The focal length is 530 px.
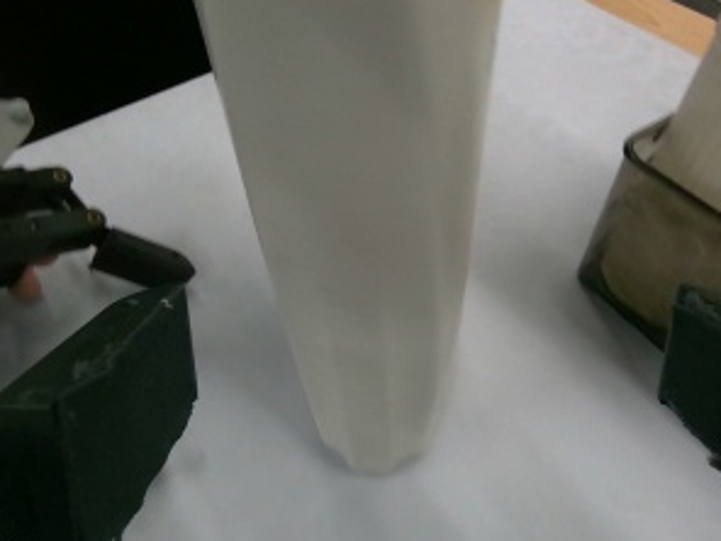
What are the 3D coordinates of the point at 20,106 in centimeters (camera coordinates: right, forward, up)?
(-9.9, 15.8, 4.8)

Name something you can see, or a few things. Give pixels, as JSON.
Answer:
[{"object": "white bottle", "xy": [364, 203]}]

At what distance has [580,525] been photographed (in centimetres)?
18.2

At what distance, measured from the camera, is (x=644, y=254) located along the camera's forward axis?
0.200m

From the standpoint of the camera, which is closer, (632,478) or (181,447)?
(632,478)

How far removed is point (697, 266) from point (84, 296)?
0.863 feet

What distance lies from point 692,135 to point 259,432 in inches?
7.41

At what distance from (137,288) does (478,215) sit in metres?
0.173

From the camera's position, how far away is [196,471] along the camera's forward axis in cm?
20.5

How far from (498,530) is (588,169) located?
19.6 cm

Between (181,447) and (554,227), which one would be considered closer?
(181,447)

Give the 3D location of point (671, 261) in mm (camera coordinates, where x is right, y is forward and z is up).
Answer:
(114, 190, 3)

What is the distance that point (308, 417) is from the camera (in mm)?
214

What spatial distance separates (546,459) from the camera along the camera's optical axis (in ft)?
0.644

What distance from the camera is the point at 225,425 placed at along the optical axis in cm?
21.5

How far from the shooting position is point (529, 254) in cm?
25.4

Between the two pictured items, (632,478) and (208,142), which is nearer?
(632,478)

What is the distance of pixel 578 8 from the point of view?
0.389 meters
